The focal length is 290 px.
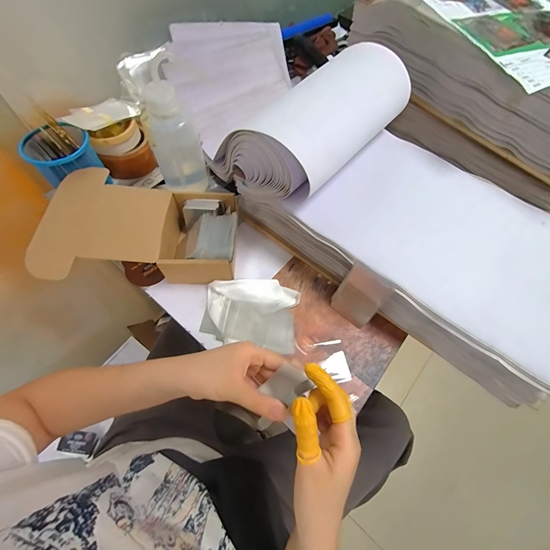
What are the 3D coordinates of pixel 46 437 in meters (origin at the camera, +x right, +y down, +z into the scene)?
(-0.272, 0.193, 0.340)

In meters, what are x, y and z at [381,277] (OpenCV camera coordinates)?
(0.131, 0.003, 0.352)

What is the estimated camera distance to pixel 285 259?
451 mm

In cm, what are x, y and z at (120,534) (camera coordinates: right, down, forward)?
(-13.2, 22.2, 24.4)

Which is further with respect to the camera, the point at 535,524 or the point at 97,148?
the point at 535,524

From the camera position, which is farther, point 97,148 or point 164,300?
point 97,148

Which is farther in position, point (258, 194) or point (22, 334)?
point (22, 334)

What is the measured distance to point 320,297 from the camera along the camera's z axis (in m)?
0.422

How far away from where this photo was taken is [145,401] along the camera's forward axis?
1.040 feet

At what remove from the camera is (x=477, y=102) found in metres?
0.421

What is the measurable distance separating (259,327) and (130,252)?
0.637 ft

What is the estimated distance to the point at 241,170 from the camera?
0.406m

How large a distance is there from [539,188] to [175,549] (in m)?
0.661

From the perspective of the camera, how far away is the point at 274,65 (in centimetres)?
58.7

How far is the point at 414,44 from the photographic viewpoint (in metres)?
0.442

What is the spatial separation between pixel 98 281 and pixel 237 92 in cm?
76.0

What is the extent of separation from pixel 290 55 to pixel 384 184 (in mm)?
512

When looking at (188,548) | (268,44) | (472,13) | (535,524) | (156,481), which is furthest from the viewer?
(535,524)

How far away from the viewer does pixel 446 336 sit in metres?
0.347

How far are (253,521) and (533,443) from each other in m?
1.277

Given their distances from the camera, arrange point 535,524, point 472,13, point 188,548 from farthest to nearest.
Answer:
point 535,524
point 472,13
point 188,548

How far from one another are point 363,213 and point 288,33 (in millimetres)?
539

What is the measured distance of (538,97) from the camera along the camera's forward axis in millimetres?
368
